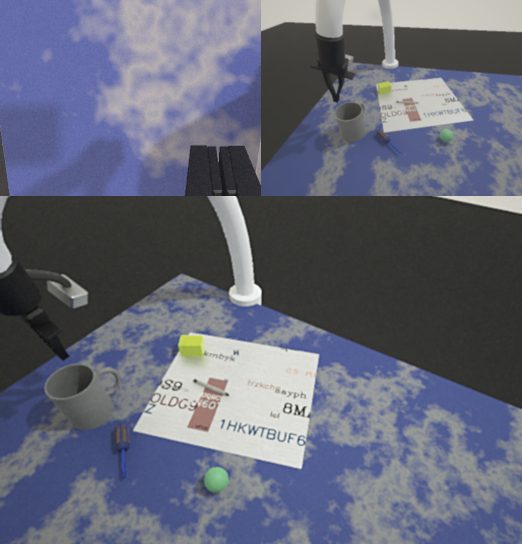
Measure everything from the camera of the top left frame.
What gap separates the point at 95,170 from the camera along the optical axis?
26.3 centimetres

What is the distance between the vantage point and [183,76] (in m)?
0.226

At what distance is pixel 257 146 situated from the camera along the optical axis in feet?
0.730

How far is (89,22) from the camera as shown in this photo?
9.30 inches

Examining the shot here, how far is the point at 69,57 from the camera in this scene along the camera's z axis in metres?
0.247

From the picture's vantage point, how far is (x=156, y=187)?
25.1 cm
